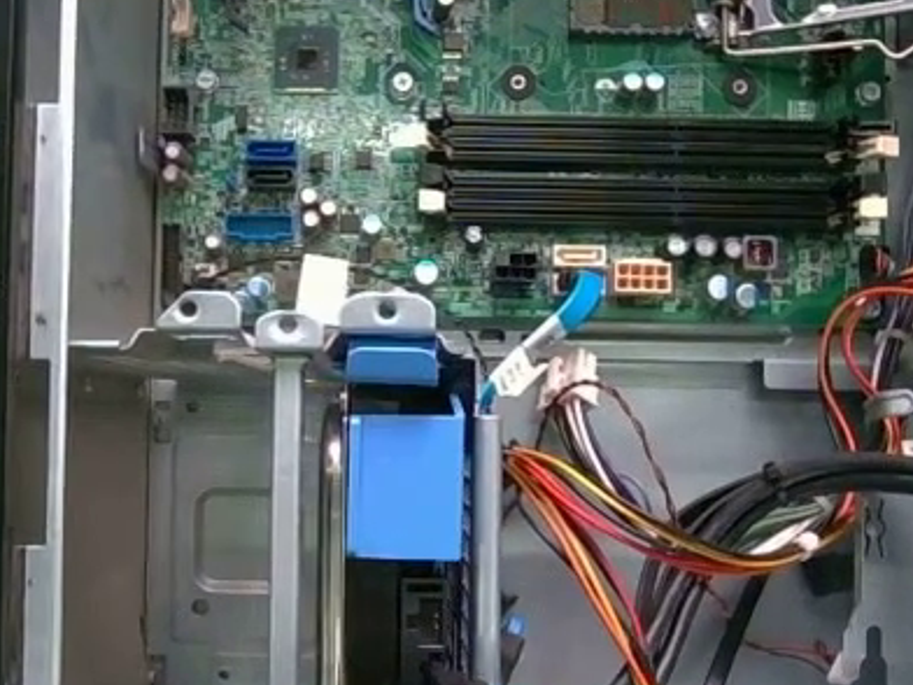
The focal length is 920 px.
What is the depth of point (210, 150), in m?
0.313
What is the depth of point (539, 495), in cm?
26.7
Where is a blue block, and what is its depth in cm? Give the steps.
Position in the image: (404, 509)
Edge pixels: (403, 559), (406, 415)
Size in the image = √((406 − 403)² + (559 − 415)²) = 144 px
True size ≈ 2.6 cm
Depth = focal length × true size ÷ size in the image = 920 × 2.6 ÷ 144 = 16.6 cm
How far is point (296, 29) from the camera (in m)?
0.313
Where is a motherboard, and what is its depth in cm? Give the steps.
Position in the image: (450, 78)
Edge pixels: (164, 72), (883, 72)
Size in the image = 883 − 164 = 719 px
True size ≈ 24.6 cm
Depth = focal length × true size ÷ size in the image = 920 × 24.6 ÷ 719 = 31.5 cm
